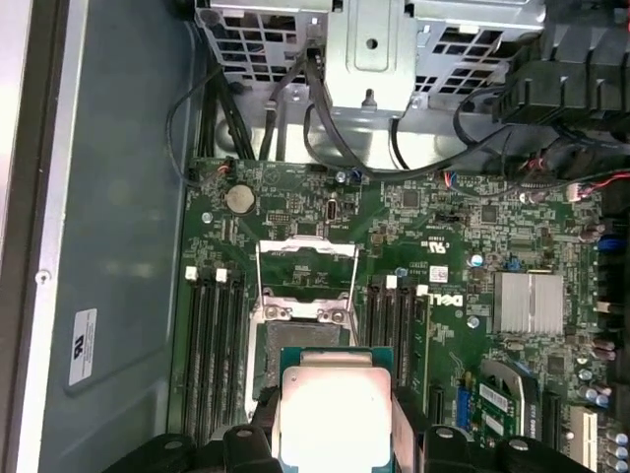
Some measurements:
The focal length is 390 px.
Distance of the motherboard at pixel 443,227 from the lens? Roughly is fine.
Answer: 11 inches.
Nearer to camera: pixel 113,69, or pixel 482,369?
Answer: Pixel 113,69.
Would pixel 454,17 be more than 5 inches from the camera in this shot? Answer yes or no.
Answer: Yes.
